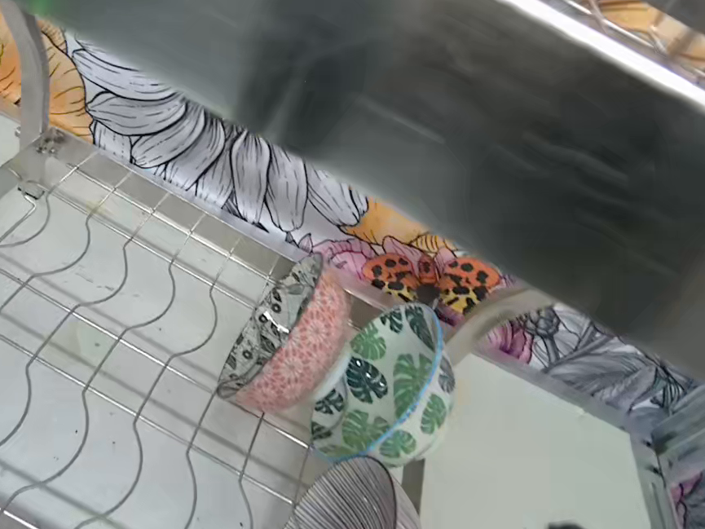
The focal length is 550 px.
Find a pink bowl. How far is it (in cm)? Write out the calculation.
Location: (291, 373)
Endpoints: (261, 411), (346, 292)
Apparent span = √((346 − 261)² + (411 − 292)²) = 146 px
True span ≈ 9.1 cm
Depth = focal length × true span / apparent span = 550 × 9.1 / 146 = 34.3 cm
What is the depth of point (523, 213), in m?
0.072
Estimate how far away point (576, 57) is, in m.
0.061
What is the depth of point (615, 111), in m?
0.063
